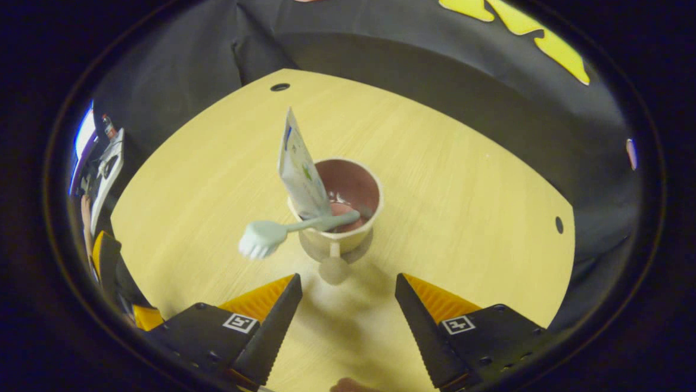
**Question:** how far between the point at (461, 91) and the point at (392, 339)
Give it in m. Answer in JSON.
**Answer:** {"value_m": 0.560}

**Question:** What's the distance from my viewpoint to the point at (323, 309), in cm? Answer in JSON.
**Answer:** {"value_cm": 20.1}

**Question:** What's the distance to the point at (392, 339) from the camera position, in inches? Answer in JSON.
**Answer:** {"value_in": 7.2}

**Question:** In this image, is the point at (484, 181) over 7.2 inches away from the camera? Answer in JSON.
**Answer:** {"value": true}

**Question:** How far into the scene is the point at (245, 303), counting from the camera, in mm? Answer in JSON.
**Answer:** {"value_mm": 91}

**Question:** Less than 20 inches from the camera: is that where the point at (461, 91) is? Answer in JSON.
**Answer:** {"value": true}

